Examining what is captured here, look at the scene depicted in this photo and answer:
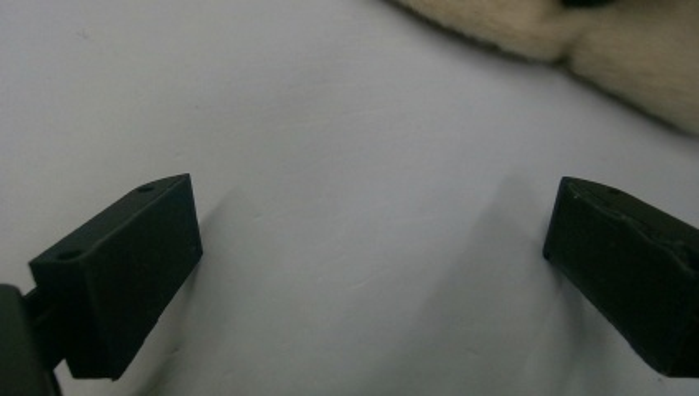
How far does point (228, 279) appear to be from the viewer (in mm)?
94

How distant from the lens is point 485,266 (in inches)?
3.81

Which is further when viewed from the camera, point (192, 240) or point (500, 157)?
point (500, 157)

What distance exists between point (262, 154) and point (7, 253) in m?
0.073

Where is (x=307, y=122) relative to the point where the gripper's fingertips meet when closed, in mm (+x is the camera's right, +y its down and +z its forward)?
(-23, -26, 3)

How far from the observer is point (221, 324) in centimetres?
9.0

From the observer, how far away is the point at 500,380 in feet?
0.280

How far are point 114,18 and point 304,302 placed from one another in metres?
0.127

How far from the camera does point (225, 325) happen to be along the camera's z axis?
0.090 m

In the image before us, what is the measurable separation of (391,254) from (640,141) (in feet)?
0.299

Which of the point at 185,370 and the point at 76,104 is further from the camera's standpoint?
the point at 76,104

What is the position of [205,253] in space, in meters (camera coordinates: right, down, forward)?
(-0.039, 0.015, 0.097)

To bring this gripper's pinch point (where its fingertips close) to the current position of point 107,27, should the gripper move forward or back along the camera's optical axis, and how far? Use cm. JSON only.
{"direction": "forward", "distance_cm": 1.9}

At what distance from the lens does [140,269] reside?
0.066m

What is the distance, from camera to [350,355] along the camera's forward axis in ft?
0.286

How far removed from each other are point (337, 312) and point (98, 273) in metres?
0.053

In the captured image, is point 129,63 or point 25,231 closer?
point 25,231

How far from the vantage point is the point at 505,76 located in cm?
12.5

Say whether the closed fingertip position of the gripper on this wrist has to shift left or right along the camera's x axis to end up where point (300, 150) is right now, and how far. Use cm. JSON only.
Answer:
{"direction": "left", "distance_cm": 2.5}

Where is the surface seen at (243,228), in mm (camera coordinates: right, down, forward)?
(-30, 8, 100)

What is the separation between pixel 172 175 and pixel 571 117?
12.8cm

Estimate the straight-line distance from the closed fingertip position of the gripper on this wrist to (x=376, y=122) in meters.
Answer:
0.027

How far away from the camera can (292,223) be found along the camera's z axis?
101 mm

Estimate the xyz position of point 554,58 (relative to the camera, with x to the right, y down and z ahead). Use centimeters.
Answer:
(7.1, -4.8, 12.3)

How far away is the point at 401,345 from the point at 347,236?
0.031 metres
